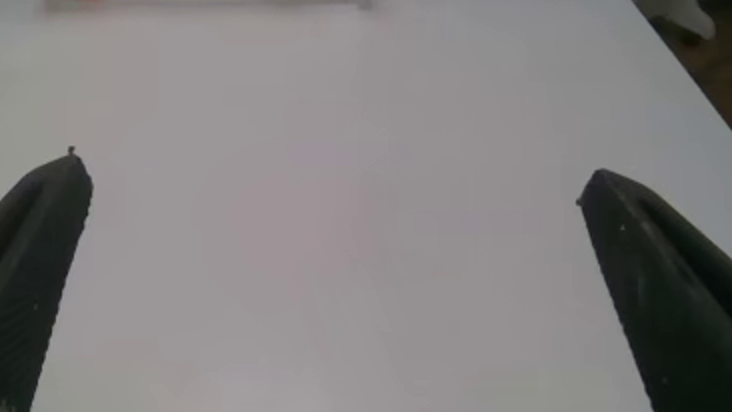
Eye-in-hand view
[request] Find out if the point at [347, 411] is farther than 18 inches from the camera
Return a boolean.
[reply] false
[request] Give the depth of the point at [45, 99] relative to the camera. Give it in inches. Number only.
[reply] 14.9
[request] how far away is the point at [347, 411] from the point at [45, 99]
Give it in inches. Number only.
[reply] 10.5
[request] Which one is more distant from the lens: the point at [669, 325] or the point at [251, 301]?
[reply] point at [251, 301]
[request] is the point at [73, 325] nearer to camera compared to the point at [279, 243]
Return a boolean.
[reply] true
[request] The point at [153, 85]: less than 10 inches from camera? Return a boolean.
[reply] false
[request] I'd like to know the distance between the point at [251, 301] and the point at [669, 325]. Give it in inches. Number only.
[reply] 8.4
